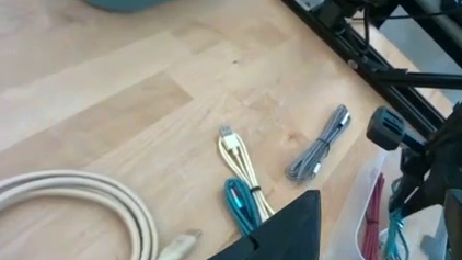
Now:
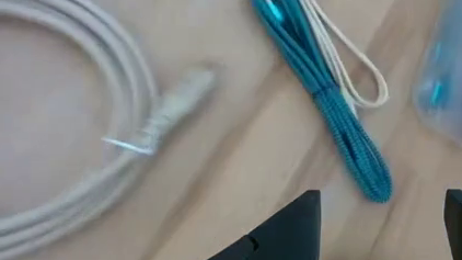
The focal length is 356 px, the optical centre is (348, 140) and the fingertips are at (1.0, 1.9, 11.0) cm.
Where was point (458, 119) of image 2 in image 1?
out of view
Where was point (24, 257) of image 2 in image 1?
out of view
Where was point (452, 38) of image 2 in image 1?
[348, 221]
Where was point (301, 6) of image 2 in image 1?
[254, 199]
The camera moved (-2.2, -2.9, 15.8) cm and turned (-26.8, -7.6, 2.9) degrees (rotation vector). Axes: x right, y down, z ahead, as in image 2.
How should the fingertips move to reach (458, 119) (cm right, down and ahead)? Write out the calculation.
In image 1: out of view, so can't triangulate
Depth by eye: about 26.4 cm
Right of the camera = (x - centre x) * depth / focal length = (458 - 348) * 26.4 / 356 = 8.2 cm
Down from the camera = (y - centre y) * depth / focal length = (119 - 140) * 26.4 / 356 = -1.6 cm
From the fingertips = (right, down, depth) - fingertips = (8.2, -1.6, 26.4) - (1.0, 1.9, 11.0) = (7.2, -3.5, 15.4) cm
Would closing now pinch that exact spot? no
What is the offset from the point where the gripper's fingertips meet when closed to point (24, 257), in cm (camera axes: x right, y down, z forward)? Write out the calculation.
In image 1: out of view, so can't triangulate
Depth by eye: about 16.2 cm
Right of the camera: about -15.0 cm
Down from the camera: about 5.4 cm
From the fingertips = (right, down, depth) - fingertips = (-15.0, 5.4, 16.2) - (1.0, 1.9, 11.0) = (-16.0, 3.5, 5.2) cm
Would closing now pinch that exact spot? no
